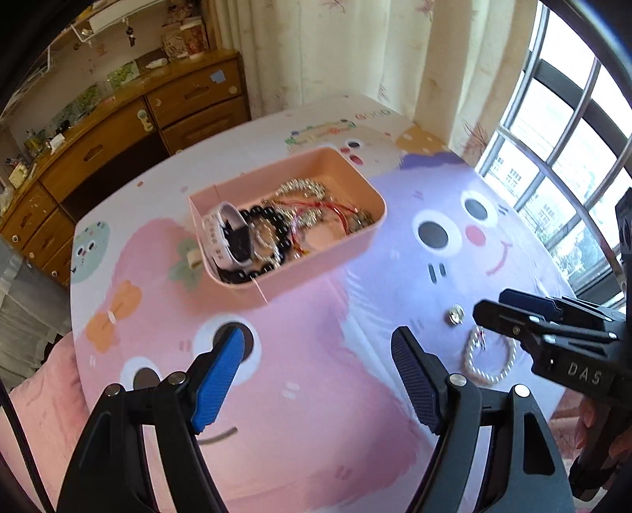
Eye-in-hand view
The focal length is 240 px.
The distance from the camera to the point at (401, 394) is 0.187 metres.
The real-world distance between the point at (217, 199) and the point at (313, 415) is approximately 0.244 metres.
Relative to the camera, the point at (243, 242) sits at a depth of 0.243 metres.
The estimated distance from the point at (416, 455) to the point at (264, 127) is 0.507 metres.
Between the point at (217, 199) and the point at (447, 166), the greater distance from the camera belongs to the point at (447, 166).
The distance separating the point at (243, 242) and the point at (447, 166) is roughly 0.330 metres.
